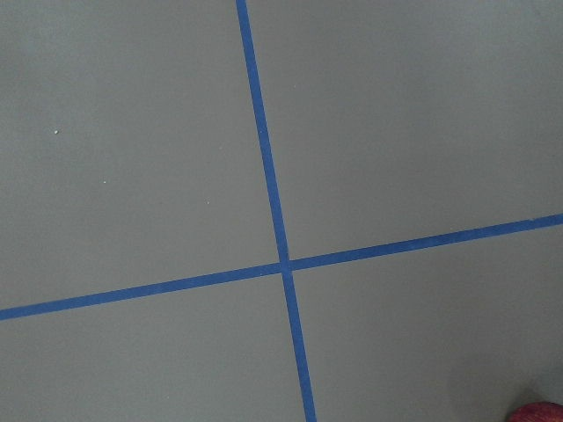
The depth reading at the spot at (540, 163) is 38.4 cm.
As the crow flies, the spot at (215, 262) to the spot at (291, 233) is 7.8 cm.
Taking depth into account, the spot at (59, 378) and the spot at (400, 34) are 46.9 cm apart.
